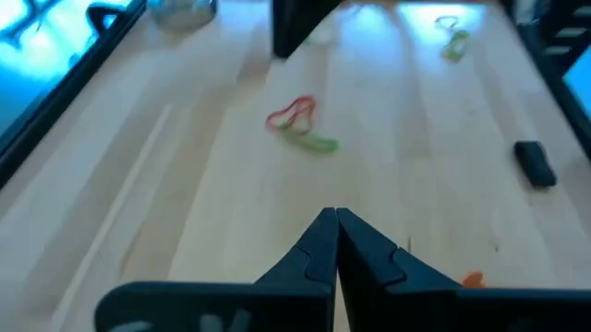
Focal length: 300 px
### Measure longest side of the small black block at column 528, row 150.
It comes to about 58 millimeters.

